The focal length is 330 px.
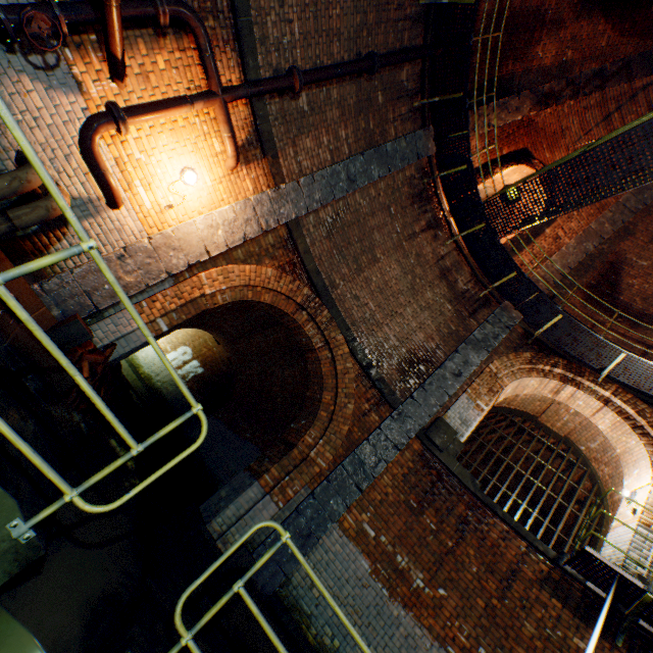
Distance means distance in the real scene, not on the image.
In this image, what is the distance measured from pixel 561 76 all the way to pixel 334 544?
45.6ft

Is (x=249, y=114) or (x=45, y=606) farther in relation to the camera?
(x=249, y=114)

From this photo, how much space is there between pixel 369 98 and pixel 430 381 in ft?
21.7

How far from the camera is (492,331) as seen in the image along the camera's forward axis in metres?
9.06

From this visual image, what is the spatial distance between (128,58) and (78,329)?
145 inches

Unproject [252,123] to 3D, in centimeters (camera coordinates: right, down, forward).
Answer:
(-132, -361, 582)

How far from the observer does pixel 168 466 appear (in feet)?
8.49

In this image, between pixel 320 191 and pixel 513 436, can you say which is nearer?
pixel 320 191

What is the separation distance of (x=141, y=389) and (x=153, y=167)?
53.6ft

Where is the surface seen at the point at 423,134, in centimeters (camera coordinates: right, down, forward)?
(255, -503, 854)

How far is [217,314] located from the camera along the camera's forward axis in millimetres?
12188

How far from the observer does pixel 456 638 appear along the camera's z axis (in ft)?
17.8

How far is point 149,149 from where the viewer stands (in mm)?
4941

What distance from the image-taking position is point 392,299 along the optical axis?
8.43 metres

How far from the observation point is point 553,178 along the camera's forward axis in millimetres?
7320

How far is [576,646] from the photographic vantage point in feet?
17.1

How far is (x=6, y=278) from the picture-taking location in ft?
5.98

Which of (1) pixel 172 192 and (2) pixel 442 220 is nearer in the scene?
(1) pixel 172 192

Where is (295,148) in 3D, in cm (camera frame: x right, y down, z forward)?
(-62, -356, 653)

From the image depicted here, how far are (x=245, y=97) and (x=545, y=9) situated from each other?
30.6 ft

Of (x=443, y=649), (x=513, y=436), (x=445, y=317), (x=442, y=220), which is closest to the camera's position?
(x=443, y=649)

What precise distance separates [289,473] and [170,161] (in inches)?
230

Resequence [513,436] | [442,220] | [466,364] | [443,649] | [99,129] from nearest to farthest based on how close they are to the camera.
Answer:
1. [99,129]
2. [443,649]
3. [466,364]
4. [442,220]
5. [513,436]
